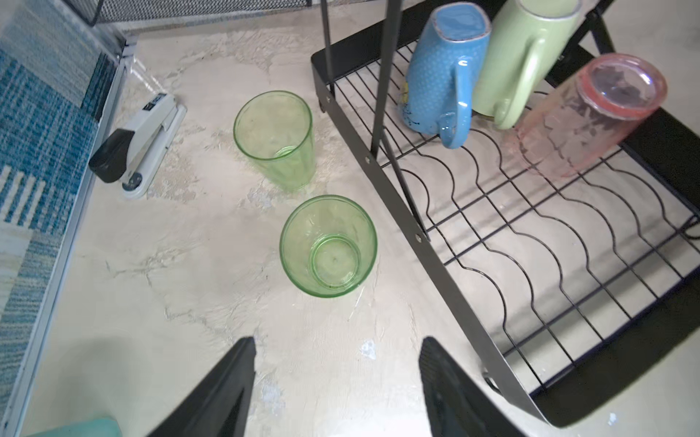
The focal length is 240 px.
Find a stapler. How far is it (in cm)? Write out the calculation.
Location: (127, 158)
Edge pixels: (112, 182), (175, 101)
Apparent span = sqrt((175 - 112)^2 + (182 - 101)^2) = 103 px
Real span: about 14.6 cm
Distance from the camera = focal length * real span / apparent span = 240 * 14.6 / 103 = 34.0 cm
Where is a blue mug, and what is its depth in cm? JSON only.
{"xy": [453, 43], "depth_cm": 22.1}
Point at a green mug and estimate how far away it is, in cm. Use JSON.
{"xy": [533, 24], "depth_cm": 23.1}
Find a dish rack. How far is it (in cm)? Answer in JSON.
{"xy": [562, 269], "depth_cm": 25.8}
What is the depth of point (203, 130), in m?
0.383
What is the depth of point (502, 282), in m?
0.260
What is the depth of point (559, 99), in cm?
23.4
